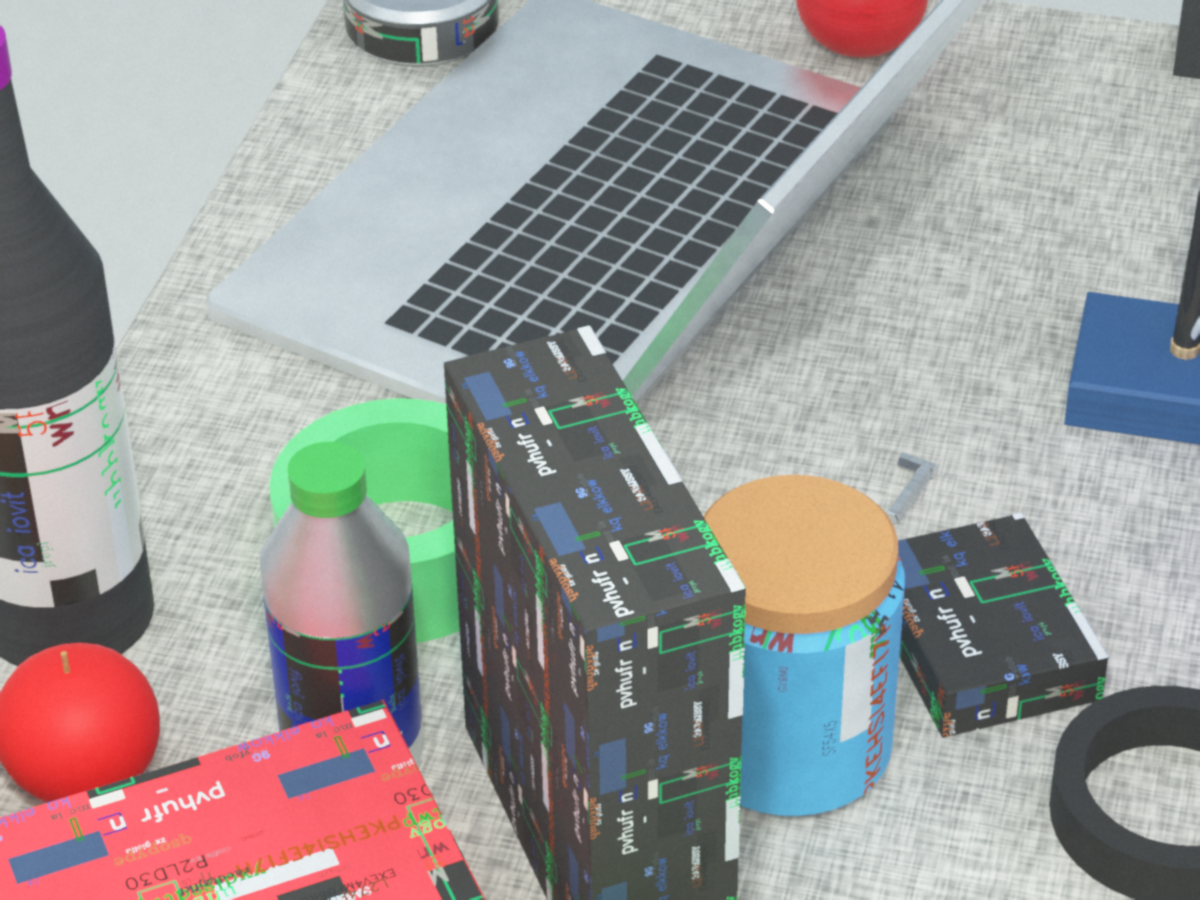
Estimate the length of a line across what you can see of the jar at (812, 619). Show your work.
True size ~ 13.8 cm
Endpoints: (794, 475), (837, 807)
Apparent size = sqrt((837 - 794)**2 + (807 - 475)**2) = 335 px
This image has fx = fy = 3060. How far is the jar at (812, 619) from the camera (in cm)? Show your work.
Distance from the camera = focal length * true size / apparent size = 3060 * 13.8 / 335 = 126.1 cm
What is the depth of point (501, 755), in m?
1.23
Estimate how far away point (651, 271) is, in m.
1.50
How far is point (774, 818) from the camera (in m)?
1.25
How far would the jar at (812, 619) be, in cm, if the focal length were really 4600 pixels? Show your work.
Distance from the camera = focal length * true size / apparent size = 4600 * 13.8 / 335 = 189.5 cm
